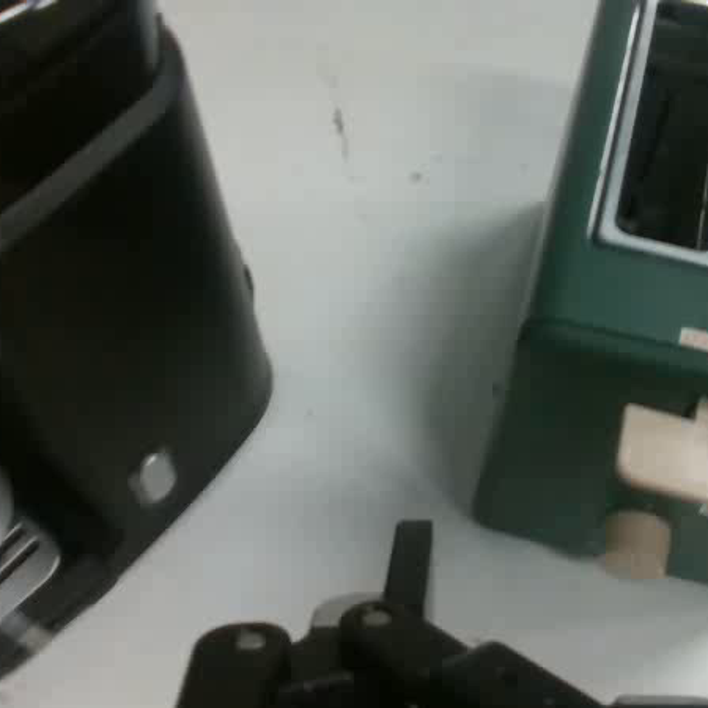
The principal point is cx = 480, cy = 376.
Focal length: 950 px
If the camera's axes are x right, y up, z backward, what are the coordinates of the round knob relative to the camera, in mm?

(61, -65, -368)

